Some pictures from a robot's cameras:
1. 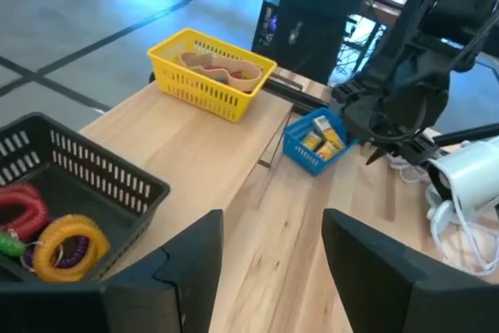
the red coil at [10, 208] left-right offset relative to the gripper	Left 8.6 inches.
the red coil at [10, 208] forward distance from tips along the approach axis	5.2 inches.
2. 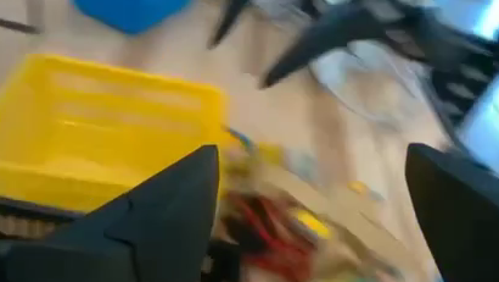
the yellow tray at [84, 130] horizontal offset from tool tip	Left 6.9 inches.
